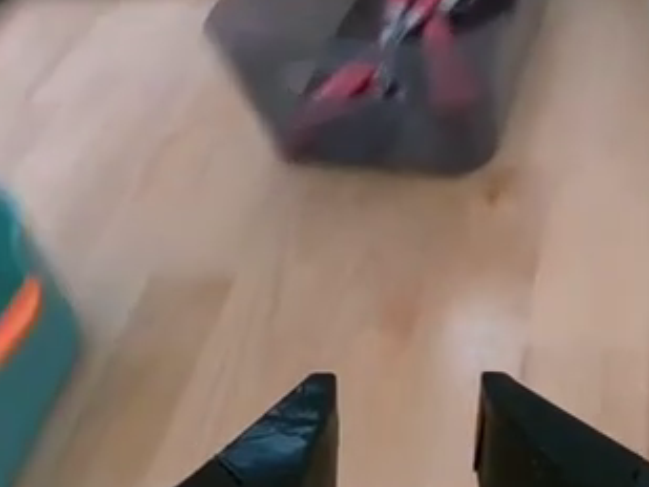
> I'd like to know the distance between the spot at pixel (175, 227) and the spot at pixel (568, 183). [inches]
7.9
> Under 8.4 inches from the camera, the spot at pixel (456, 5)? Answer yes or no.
no
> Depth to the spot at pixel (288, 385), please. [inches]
11.3
